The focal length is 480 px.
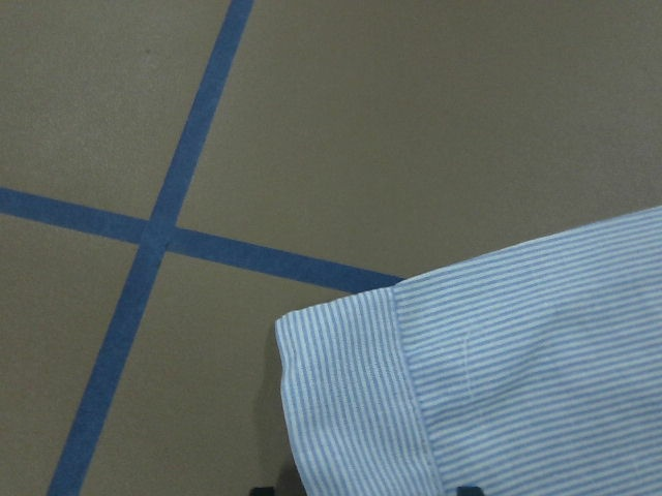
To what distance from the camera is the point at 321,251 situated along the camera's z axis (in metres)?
0.181

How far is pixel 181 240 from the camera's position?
0.181 metres

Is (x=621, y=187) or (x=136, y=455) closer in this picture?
(x=136, y=455)

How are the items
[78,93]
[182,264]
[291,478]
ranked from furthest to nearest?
[78,93] → [182,264] → [291,478]

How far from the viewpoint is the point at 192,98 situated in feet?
0.658

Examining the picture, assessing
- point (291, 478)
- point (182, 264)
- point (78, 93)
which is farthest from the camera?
point (78, 93)

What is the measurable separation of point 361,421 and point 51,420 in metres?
0.103

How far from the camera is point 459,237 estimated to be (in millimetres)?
183

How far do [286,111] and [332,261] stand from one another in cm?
6.8

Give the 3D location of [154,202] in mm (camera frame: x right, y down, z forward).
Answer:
(-68, -19, 185)

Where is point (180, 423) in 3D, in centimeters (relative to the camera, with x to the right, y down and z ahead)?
(-5.0, 5.8, 16.1)

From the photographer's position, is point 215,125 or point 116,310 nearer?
point 116,310

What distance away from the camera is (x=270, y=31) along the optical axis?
0.697 feet

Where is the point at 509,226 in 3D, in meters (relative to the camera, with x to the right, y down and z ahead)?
(0.068, -0.009, 0.185)

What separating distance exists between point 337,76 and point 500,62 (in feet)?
0.234

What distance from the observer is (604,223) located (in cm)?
18.6

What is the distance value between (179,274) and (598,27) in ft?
0.695

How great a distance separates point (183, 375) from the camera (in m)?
0.165

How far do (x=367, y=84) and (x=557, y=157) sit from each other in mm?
83

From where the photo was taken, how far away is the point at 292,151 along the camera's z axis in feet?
0.635

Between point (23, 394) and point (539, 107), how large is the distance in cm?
22.4

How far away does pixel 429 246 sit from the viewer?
18.2 cm

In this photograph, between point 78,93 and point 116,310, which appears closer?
point 116,310
